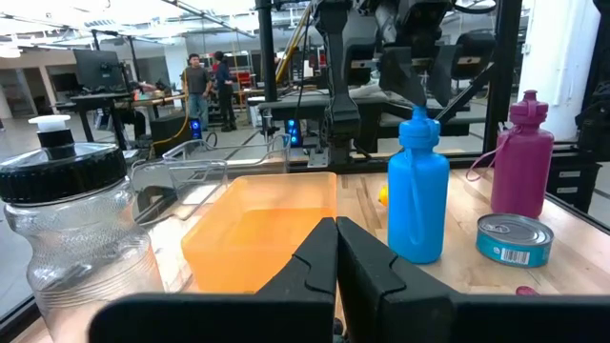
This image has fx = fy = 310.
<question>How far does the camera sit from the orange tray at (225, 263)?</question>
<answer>approx. 13.9 inches</answer>
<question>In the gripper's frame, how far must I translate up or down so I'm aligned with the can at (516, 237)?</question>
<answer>down by 5.9 inches</answer>
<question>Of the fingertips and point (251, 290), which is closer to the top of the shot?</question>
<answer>the fingertips</answer>
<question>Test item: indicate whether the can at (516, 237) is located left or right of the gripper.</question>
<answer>right</answer>
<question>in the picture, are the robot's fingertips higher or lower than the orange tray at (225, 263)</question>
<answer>higher</answer>
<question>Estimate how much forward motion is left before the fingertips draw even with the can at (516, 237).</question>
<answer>approx. 9.4 inches</answer>
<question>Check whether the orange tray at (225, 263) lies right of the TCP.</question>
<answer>nope</answer>
